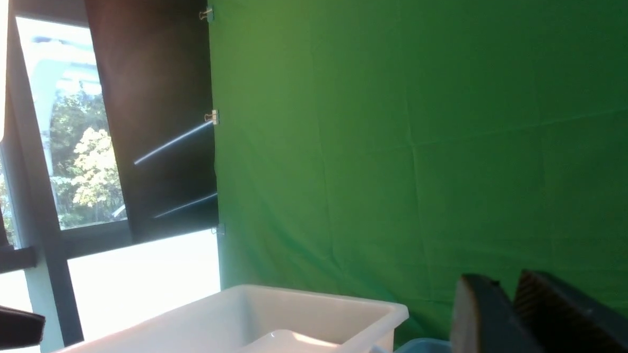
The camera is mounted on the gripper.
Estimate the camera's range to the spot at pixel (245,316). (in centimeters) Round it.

Approximately 98 cm.

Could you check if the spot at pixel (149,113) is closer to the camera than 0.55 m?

no

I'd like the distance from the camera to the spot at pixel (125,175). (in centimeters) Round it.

It's roughly 100 cm from the lens.

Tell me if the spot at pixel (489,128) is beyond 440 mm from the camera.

yes

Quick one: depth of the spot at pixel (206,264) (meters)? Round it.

About 1.45 m.

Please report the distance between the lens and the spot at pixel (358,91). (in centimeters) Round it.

I'd say 82 cm.

